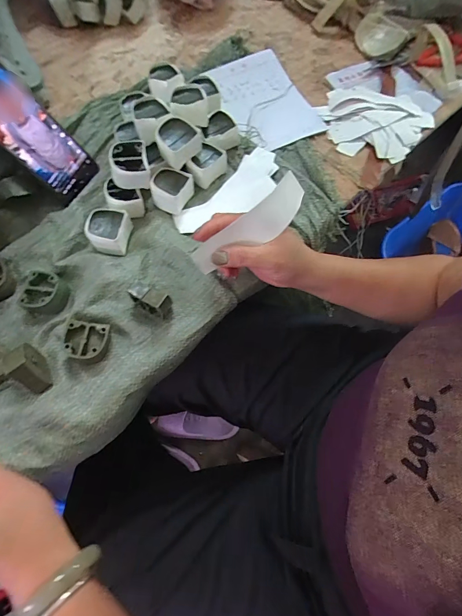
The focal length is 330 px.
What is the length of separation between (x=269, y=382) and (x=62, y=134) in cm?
41.1

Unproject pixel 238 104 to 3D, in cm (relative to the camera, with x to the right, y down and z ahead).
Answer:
(1.2, -30.5, 50.2)

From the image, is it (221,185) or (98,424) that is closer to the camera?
(98,424)

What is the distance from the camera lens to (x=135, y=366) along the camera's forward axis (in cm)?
35.7

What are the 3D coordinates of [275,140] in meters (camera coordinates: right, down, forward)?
(0.064, -0.239, 0.478)

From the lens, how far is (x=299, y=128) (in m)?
0.491

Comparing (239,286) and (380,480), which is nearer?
(380,480)

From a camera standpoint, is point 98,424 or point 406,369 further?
point 98,424

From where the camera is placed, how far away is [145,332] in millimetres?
367

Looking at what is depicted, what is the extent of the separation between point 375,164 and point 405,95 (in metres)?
0.149

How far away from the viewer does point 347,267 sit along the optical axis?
396 mm

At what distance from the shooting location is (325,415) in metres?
0.410

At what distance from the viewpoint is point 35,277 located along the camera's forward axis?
37.5cm

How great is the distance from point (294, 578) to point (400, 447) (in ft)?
0.866

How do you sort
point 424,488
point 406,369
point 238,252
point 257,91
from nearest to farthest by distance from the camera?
point 424,488, point 406,369, point 238,252, point 257,91

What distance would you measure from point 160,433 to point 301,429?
635mm

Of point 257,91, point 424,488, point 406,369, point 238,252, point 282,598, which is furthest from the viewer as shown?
point 257,91

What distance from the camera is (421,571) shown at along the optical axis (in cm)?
17.4

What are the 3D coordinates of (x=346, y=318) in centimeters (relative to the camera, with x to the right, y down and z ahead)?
(17.4, 1.6, 50.5)

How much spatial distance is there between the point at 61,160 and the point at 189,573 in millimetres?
514

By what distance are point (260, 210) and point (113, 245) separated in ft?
0.578

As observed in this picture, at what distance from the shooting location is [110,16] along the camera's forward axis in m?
0.576

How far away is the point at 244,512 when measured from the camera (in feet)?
1.392
